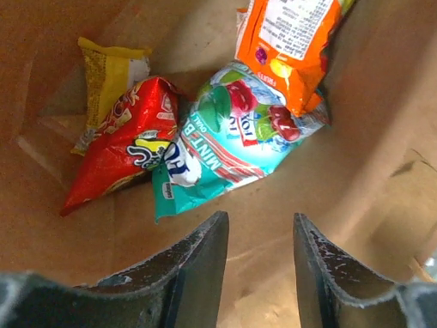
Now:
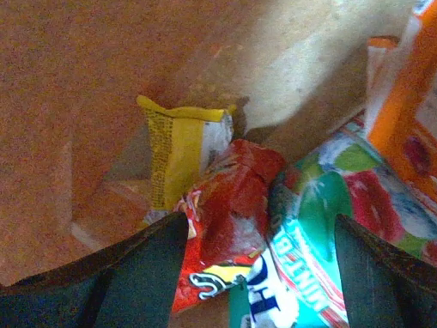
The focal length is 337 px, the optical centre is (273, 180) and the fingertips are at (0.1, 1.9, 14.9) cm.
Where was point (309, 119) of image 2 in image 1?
[204, 66]
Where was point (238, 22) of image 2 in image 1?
out of view
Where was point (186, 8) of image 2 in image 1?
out of view
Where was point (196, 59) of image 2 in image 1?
[123, 16]
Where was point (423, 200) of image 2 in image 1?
[266, 80]
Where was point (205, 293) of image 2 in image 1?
[138, 160]
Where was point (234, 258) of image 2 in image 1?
[156, 134]
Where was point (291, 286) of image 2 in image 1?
[195, 154]
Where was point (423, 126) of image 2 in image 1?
[262, 39]
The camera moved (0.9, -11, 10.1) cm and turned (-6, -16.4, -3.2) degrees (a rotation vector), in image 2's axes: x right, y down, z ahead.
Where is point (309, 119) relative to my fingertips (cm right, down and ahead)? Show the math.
In image 1: (204, 66)
Lens distortion: small
Corrected for the turn = (204, 66) rotated by (6, 16.4, 3.2) degrees = (308, 26)
Parallax in y = 26 - 119 = -93 px
Pixels from centre = 26 - 180 = -154 px
Depth = (focal length * move down - pixels from centre * move ahead) / parallax = (337 * (-11) - (-154) * 10.1) / (-93) = (-3707 - (-1555.4)) / (-93) = -2151.6 / (-93) = 23.1 cm
Right of the camera = (x - centre x) * depth / focal length = (309 - 273) * 23.1 / 337 = 2.5 cm
Down from the camera = (y - centre y) * depth / focal length = (119 - 180) * 23.1 / 337 = -4.2 cm
Offset = (right, down, depth) - fingertips = (2.5, -4.2, 23.1) - (0.1, 1.9, 14.9) = (2.4, -6.1, 8.2) cm
Between the fingers? no
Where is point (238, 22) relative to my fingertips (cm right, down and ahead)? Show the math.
In image 1: out of view, so can't triangulate
Estimated depth ≈ 19.7 cm
Right of the camera = (x - centre x) * depth / focal length = (238 - 273) * 19.7 / 337 = -2.0 cm
Down from the camera = (y - centre y) * depth / focal length = (22 - 180) * 19.7 / 337 = -9.2 cm
Offset = (right, down, depth) - fingertips = (-2.0, -9.2, 19.7) - (0.1, 1.9, 14.9) = (-2.1, -11.1, 4.8) cm
Between the fingers? no
